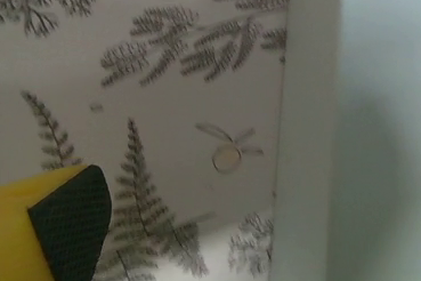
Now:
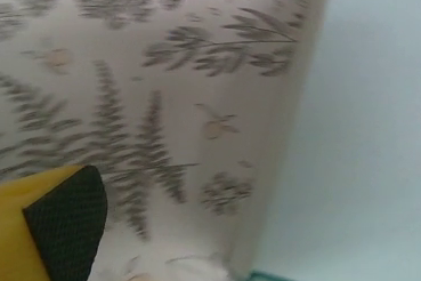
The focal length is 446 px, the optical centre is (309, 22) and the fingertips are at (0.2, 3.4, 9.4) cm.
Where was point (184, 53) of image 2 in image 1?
[162, 51]
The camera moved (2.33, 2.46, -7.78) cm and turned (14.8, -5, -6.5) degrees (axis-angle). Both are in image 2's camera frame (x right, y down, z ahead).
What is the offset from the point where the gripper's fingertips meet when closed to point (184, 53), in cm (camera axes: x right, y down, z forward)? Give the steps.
In image 1: (162, 51)
Lens distortion: small
With the camera's turn undone = (162, 51) rotated by (-14.8, 5, 6.5) degrees = (189, 153)
Disparity in y = 153 − 53 = 100 px
Pixels from centre = 153 − 22 = 131 px
Depth = (focal length × move down − pixels from centre × move ahead) / disparity = (446 × 2.46 − 131 × (-7.78)) / 100 = (1097.16 − (-1019.18)) / 100 = 2116.34 / 100 = 21.2 cm
Right of the camera = (x − centre x) × depth / focal length = (184 − 309) × 21.2 / 446 = -5.9 cm
Down from the camera = (y − centre y) × depth / focal length = (53 − 22) × 21.2 / 446 = 1.5 cm
From the fingertips = (right, down, depth) − fingertips = (-5.9, 1.5, 21.2) − (0.2, 3.4, 9.4) = (-6.1, -1.9, 11.8) cm
Would the fingertips close on that exact spot? no
